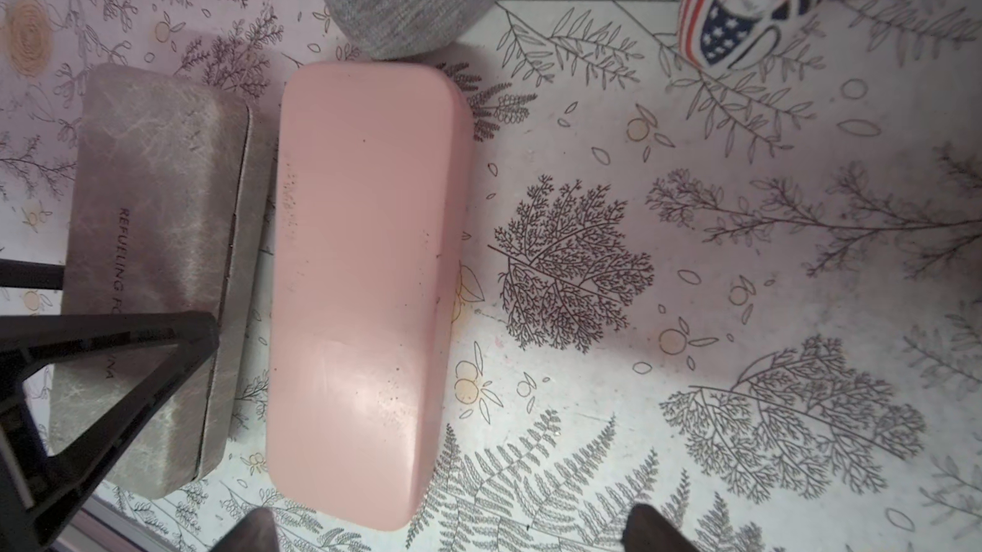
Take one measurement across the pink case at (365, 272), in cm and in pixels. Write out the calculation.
True size ≈ 16.2 cm
Opposite edges: (346, 519), (382, 63)
Size in the image = √((382 - 346)² + (519 - 63)²) = 457 px
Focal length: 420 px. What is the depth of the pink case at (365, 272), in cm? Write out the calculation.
Depth = focal length · true size / size in the image = 420 · 16.2 / 457 = 14.9 cm
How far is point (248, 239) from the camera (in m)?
0.188
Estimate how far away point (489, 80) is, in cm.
16.6
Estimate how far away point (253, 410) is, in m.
0.209
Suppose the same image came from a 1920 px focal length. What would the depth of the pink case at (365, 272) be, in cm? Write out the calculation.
Depth = focal length · true size / size in the image = 1920 · 16.2 / 457 = 68.1 cm
